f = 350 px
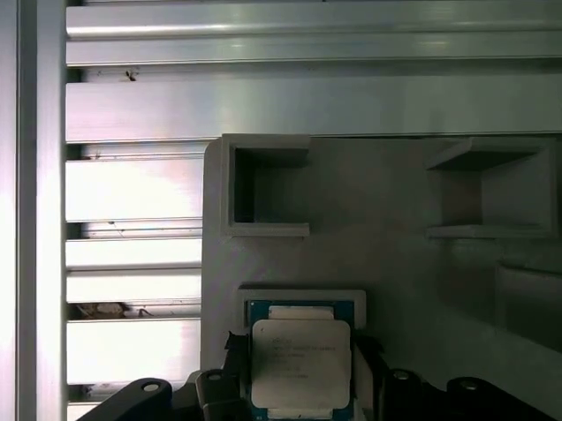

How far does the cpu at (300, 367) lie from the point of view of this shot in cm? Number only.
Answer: 14.9
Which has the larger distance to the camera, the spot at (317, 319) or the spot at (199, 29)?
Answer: spot at (199, 29)
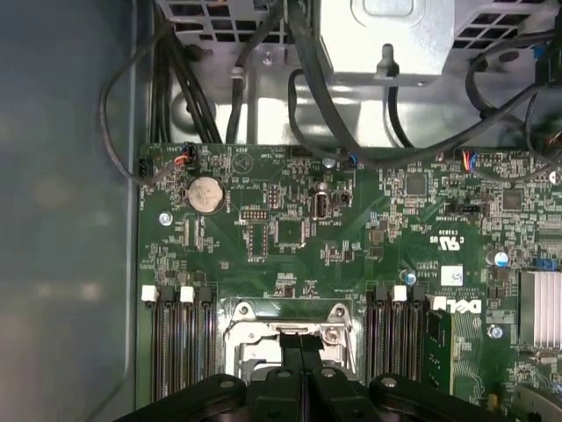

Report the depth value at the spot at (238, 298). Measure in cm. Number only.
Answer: 20.4
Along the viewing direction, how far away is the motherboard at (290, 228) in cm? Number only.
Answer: 20.5
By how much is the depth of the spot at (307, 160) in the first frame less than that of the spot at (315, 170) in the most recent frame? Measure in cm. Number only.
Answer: 3.5
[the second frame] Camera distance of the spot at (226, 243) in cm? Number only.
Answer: 20.4
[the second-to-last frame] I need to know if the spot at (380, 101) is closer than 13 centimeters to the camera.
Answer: no
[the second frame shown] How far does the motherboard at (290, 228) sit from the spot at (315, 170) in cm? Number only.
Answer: 3.7
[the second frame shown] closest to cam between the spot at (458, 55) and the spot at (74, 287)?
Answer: spot at (74, 287)
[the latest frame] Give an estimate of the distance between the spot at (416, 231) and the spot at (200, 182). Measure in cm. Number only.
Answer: 12.9
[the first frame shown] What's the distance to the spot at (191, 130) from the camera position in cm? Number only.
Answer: 17.5
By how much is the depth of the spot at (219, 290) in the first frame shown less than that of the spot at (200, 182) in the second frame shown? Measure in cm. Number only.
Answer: 3.3
